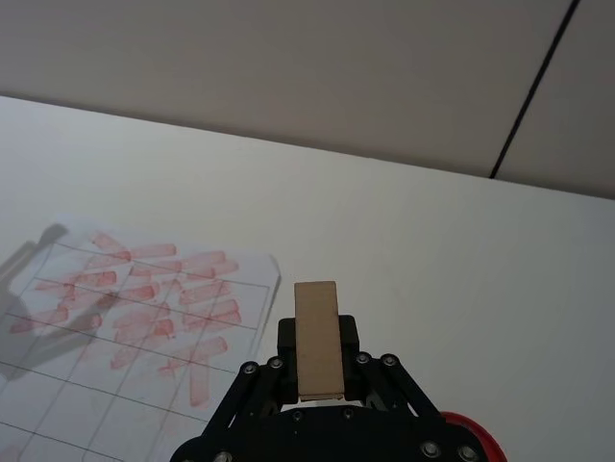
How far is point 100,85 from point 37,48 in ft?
0.216

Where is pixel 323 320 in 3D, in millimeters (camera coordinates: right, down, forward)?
(7, 37, 156)

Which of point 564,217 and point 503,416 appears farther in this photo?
point 564,217

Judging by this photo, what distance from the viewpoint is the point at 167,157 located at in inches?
14.53

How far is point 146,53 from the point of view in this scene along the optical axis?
354 millimetres

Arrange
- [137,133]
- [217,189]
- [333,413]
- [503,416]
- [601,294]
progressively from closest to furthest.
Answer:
[333,413]
[503,416]
[601,294]
[217,189]
[137,133]

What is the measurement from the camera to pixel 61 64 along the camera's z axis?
394mm

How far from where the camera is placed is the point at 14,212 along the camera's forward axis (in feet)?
1.118

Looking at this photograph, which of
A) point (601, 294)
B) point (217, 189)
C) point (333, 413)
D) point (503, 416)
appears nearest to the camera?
point (333, 413)

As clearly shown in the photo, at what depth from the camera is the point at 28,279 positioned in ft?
1.007

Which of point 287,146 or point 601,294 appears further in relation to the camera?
point 287,146

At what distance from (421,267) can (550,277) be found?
94 millimetres

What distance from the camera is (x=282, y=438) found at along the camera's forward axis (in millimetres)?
104

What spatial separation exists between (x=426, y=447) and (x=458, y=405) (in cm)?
16.6

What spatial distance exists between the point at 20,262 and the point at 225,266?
6.91 inches

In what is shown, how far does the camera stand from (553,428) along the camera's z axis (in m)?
0.231

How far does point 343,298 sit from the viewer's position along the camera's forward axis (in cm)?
28.4

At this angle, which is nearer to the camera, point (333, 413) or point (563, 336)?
point (333, 413)

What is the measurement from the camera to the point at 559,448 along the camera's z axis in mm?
225

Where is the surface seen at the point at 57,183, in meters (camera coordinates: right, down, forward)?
(-0.237, -0.045, 0.356)

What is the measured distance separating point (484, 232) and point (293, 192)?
163 mm

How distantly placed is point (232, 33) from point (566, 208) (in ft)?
1.023

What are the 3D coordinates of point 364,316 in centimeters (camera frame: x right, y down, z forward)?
(4.2, 6.2, 27.6)
